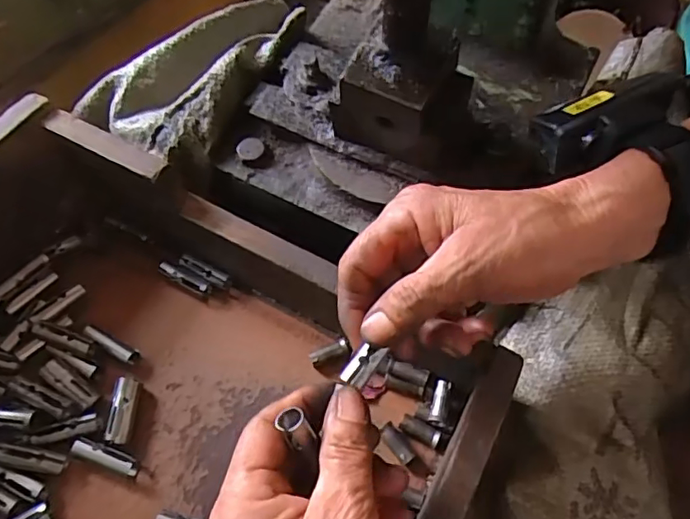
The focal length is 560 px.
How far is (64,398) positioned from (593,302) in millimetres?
325

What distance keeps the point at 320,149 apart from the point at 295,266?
3.62 inches

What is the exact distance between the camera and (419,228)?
0.258 metres

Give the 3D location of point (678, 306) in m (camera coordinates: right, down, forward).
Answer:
(0.222, 0.031, 0.374)

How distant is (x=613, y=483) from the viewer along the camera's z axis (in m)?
0.318

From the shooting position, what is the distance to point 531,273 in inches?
9.56

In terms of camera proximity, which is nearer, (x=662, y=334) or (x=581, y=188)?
(x=581, y=188)

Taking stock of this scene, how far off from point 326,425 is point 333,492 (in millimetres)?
30

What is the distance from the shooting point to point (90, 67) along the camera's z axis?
56.4 centimetres

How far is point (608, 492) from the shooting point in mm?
317

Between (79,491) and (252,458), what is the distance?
0.481 ft

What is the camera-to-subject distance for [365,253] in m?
0.266

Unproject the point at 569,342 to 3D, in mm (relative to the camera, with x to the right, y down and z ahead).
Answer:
(138, 51, 344)

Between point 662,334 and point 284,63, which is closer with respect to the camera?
point 662,334

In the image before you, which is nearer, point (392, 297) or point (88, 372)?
point (392, 297)

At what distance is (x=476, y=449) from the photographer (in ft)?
0.905

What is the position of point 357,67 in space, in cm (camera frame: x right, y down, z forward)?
(0.7, -10.9, 31.6)

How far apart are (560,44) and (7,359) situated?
424 millimetres

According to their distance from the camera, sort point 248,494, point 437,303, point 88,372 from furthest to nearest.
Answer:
point 88,372 → point 437,303 → point 248,494

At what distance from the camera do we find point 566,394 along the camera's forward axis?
329mm

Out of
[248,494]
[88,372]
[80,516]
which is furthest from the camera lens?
[88,372]

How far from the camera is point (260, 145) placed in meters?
0.385

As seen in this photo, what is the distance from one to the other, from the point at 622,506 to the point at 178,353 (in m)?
0.275
